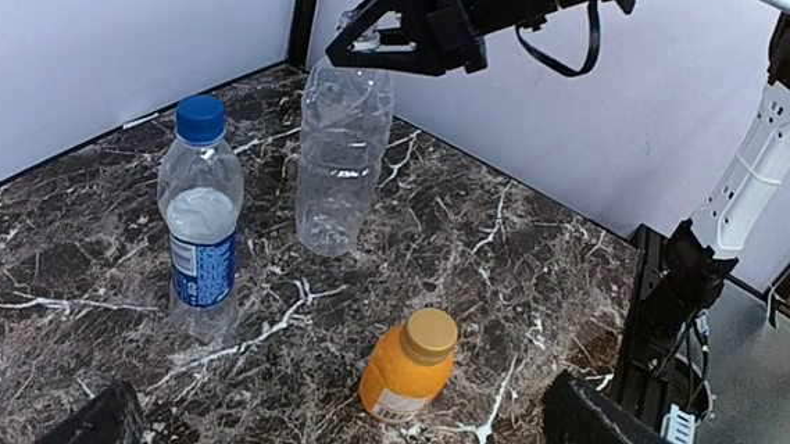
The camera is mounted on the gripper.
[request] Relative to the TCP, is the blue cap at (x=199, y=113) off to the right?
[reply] no
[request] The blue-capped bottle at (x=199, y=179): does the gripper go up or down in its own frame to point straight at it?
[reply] down
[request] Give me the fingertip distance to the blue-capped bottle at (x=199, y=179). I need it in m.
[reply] 0.229
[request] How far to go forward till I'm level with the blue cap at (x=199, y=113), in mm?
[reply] 208
